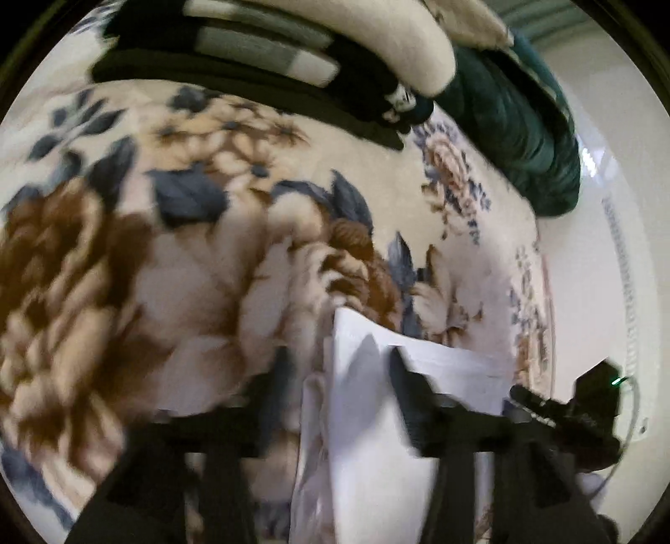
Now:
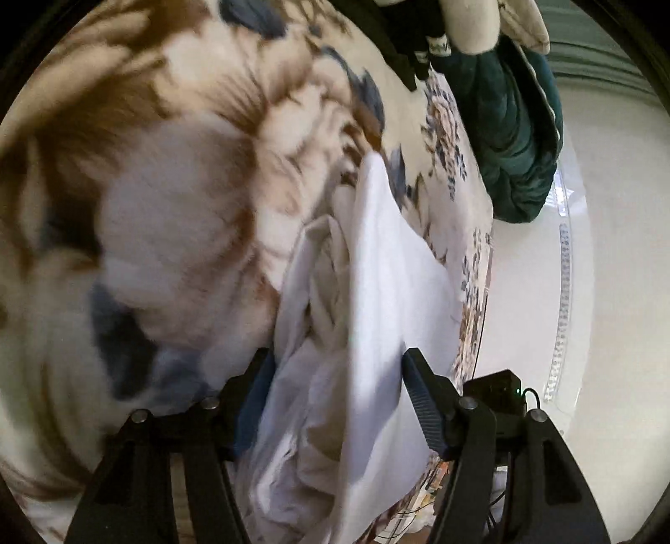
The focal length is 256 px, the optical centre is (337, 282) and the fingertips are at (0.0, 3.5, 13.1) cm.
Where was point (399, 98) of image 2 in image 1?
[384, 173]
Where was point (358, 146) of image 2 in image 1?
[344, 273]
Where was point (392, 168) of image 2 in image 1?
[392, 266]
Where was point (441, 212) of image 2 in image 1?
[466, 267]
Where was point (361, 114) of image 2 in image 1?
[340, 235]
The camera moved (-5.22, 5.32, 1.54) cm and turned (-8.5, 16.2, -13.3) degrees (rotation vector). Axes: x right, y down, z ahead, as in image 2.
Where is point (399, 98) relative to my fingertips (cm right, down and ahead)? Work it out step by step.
In image 1: (384, 173)
Lens distortion: too large to triangulate
Estimated depth: about 19.9 cm
Right of the camera: about 6.1 cm
Down from the camera: about -18.2 cm
Offset = (right, down, depth) - fingertips = (6.1, -18.2, 19.9) - (0.0, 3.5, 13.1) = (6.1, -21.7, 6.8) cm
Between the fingers? no
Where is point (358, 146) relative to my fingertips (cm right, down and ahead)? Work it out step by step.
In image 1: (344, 273)
Lens distortion: large, but it mostly cancels out here
Without the rotation = (344, 273) rotated by (8.5, -16.2, 13.3) degrees = (277, 227)
Parallax in x = 277 - 358 = -81 px
Pixels from centre = 277 - 337 = -60 px
Depth = (focal length * move right - pixels from centre * move ahead) / parallax = (256 * (-5.22) - (-60) * 1.54) / (-81) = (-1336.32 - (-92.4)) / (-81) = -1243.92 / (-81) = 15.4 cm
Right of the camera: about 1.4 cm
Down from the camera: about -9.1 cm
Offset = (right, down, depth) - fingertips = (1.4, -9.1, 15.4) - (0.0, 3.5, 13.1) = (1.4, -12.6, 2.3) cm
Between the fingers? no
